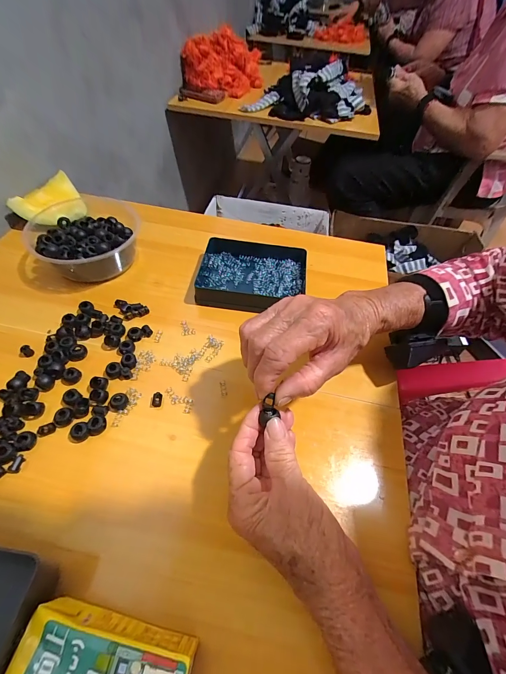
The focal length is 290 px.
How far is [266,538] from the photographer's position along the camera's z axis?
19.4 centimetres

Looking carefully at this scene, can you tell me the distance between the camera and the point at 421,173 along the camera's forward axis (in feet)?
2.875

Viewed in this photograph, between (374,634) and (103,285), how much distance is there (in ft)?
1.446

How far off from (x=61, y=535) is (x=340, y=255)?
1.623ft

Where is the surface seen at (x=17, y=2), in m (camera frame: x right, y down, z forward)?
(-0.330, -0.471, 0.414)

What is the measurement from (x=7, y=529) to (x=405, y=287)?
1.394 ft

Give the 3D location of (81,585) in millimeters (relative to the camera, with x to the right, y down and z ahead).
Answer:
(-133, 193, 229)

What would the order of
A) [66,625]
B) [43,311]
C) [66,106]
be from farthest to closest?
[66,106]
[43,311]
[66,625]

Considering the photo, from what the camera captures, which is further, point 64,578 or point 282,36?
point 282,36

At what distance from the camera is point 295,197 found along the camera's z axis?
1.279m

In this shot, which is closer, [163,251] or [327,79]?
[163,251]

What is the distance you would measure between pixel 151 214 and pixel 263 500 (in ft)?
1.586

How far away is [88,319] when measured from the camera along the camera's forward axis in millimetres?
369

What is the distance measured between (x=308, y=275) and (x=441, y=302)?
0.649ft

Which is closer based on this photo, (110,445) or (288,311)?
(288,311)

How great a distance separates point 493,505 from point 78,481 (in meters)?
0.328

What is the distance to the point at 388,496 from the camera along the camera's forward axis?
0.908 ft

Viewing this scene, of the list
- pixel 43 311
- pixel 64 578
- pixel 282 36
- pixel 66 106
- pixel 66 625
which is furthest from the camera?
pixel 282 36

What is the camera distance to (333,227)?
94.5cm

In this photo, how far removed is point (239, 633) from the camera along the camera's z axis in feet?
0.715

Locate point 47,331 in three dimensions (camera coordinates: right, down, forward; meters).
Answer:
(-0.251, -0.006, 0.360)

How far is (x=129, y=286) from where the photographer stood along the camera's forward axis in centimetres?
41.5

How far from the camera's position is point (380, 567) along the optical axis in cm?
24.6
